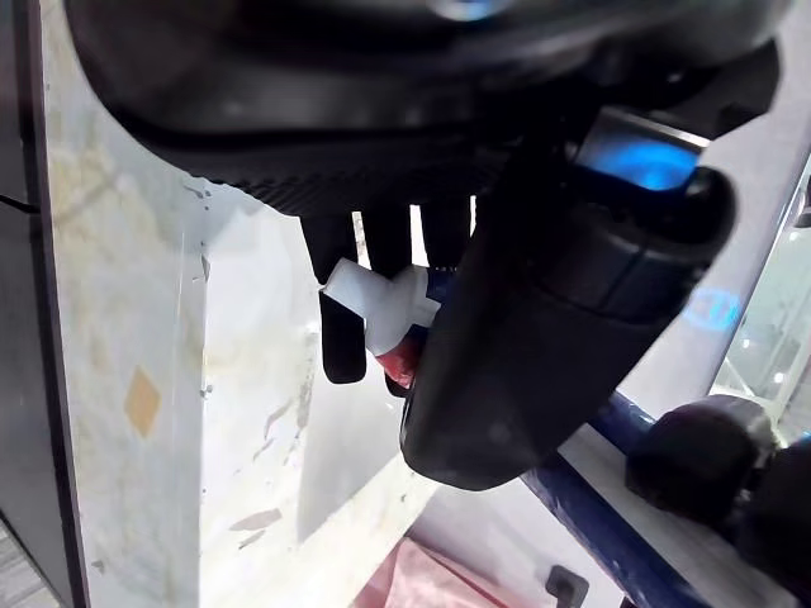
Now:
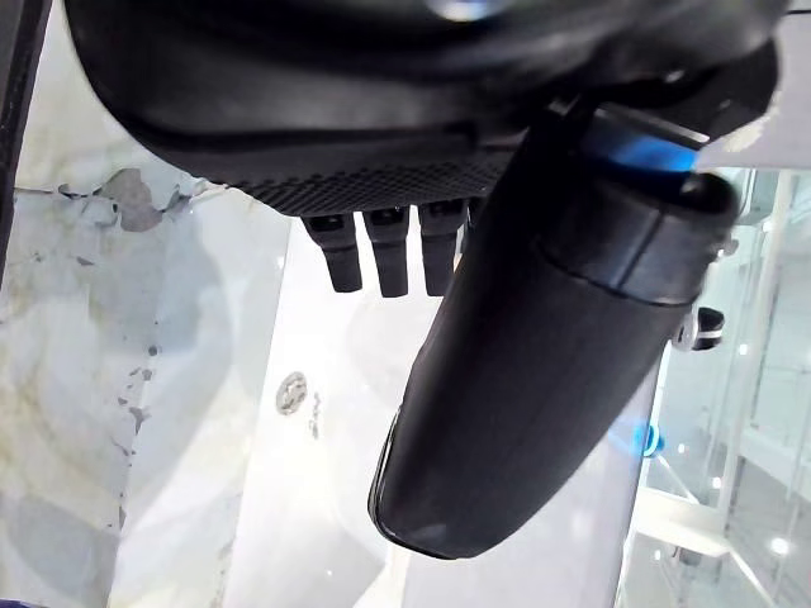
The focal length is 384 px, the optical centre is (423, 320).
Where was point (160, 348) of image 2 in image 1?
hidden
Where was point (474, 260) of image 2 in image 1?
on the gripper
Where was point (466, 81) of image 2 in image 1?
on the gripper
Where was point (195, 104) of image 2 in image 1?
on the gripper
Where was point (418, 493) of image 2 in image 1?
on the gripper
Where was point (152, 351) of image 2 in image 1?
hidden
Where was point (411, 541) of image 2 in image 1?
on the gripper
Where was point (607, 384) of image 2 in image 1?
on the gripper
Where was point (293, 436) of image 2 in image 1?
hidden
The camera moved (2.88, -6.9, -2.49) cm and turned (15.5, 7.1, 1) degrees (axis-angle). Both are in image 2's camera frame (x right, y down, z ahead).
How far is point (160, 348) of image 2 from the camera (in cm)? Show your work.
In image 1: hidden, so can't triangulate
Estimated depth ≈ 19.8 cm
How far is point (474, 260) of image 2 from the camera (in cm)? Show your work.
In image 1: it moves with the camera, so can't triangulate
Estimated depth ≈ 6.0 cm
